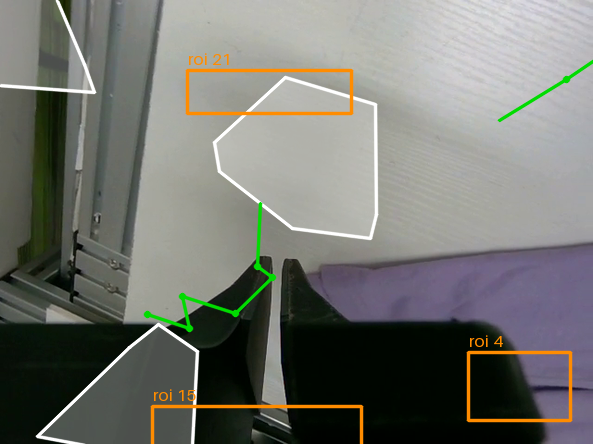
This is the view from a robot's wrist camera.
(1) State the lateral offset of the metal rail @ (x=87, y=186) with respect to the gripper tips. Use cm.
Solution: left by 15.3 cm
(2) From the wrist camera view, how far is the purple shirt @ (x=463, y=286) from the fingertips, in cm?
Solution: approx. 13.6 cm
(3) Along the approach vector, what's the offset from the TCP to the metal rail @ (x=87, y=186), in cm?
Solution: approx. 11.9 cm
